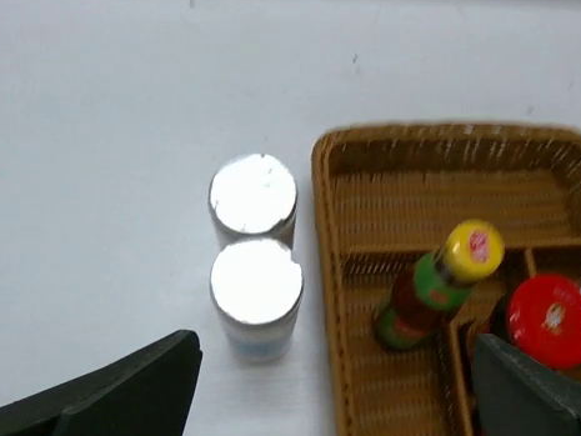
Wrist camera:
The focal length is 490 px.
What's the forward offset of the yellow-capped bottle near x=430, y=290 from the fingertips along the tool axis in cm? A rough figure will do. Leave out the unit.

12

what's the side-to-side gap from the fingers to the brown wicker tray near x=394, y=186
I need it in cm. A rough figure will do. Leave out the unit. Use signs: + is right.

5

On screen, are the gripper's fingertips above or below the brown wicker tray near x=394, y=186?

below

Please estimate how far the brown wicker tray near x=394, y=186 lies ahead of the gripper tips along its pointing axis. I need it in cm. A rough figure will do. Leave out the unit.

32

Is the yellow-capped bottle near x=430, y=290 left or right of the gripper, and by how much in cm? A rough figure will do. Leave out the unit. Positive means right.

6

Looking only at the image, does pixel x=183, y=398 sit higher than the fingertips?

no

